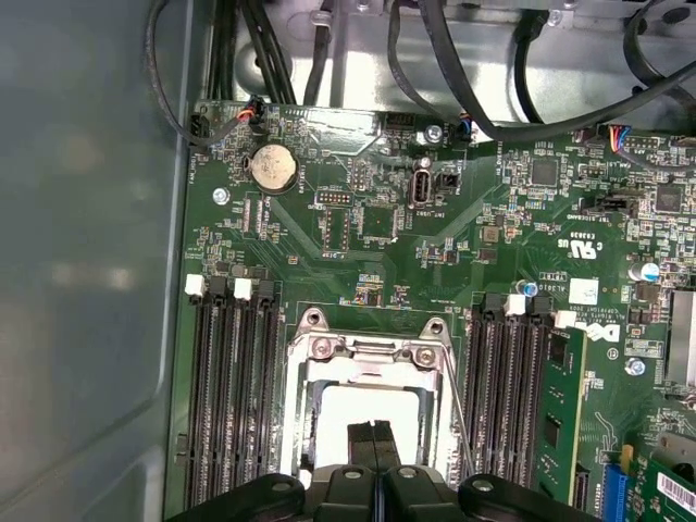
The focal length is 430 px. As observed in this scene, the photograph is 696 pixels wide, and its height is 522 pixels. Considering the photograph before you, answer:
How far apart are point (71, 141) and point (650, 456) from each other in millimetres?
240

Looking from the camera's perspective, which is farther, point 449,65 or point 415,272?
point 415,272

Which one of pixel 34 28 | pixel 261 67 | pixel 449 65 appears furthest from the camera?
pixel 261 67

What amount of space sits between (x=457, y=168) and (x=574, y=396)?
107 mm

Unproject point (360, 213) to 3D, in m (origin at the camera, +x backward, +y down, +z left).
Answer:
(-0.197, -0.024, -0.007)

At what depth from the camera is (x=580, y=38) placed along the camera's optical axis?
0.208 metres

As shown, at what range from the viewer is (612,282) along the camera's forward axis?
0.196 metres

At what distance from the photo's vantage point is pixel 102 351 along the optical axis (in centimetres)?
14.4

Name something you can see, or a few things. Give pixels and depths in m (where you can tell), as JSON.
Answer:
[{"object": "socket", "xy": [370, 352], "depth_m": 0.191}, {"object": "cpu", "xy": [348, 419]}]

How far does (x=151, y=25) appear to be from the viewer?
0.505 feet

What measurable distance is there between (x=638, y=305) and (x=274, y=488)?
18.2 centimetres

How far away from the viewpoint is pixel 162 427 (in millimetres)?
195

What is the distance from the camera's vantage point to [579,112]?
20.8 cm

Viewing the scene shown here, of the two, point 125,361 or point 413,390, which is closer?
point 125,361

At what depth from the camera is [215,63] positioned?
210mm

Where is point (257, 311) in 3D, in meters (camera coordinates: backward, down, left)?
(-0.195, 0.021, 0.040)

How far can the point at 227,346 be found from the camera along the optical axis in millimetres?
195

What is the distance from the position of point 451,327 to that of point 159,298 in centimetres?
13.0
